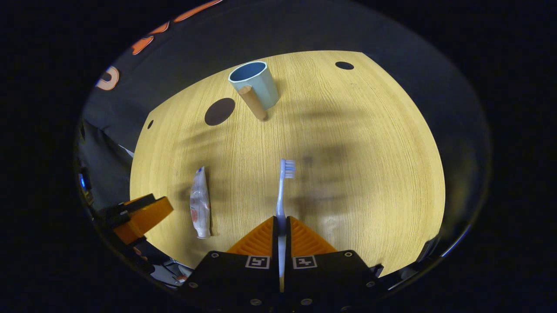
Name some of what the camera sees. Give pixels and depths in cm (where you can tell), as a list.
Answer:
- dark round coaster (219, 111): 30.7 cm
- pale blue cup (254, 84): 20.2 cm
- white toothbrush (281, 208)
- toothpaste (200, 202): 21.8 cm

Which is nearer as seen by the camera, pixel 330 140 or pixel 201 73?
pixel 330 140

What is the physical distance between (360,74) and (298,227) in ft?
1.320

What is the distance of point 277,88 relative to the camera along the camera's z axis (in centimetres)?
28.6

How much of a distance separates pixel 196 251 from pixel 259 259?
280 mm

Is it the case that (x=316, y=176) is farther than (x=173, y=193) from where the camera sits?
No

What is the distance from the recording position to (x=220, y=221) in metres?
0.217

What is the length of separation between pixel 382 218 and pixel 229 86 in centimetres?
51.0

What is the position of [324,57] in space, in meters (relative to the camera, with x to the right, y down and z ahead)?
(0.142, -0.368, 0.311)

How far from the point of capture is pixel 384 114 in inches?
8.15

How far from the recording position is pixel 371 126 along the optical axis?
207 mm

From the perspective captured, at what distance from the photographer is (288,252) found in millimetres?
76

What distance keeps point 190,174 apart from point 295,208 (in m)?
0.239

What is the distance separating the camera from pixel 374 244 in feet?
0.469

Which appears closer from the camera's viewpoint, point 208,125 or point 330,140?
point 330,140

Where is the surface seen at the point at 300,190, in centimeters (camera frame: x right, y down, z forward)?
(3.1, 5.2, 20.4)

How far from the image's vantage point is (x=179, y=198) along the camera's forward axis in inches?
10.09

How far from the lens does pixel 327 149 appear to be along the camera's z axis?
21.4 centimetres
